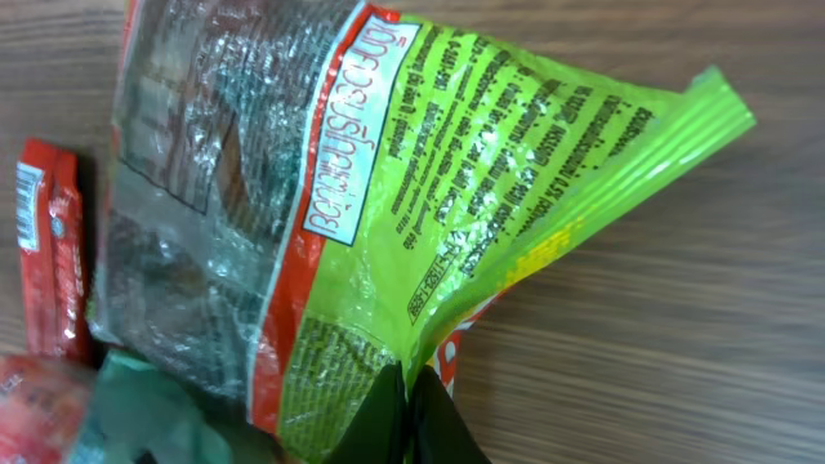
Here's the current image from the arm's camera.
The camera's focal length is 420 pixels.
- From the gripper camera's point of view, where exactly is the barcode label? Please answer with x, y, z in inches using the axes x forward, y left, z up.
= 6.4, 5.8, 0.9
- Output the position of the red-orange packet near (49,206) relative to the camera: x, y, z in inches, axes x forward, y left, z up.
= 6.4, 5.5, 0.4
